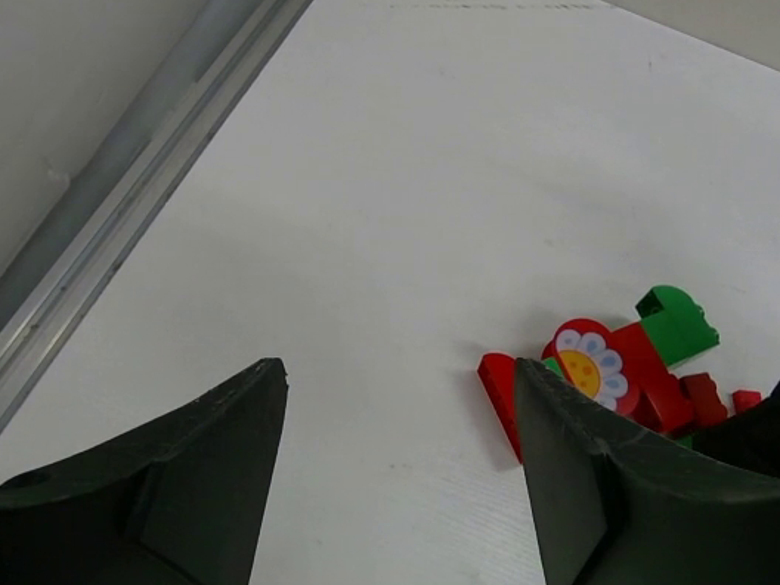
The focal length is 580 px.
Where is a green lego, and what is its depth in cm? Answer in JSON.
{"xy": [674, 324], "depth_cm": 34.3}
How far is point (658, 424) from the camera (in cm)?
32.4
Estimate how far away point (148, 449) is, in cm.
8.7
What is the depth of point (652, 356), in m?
0.34
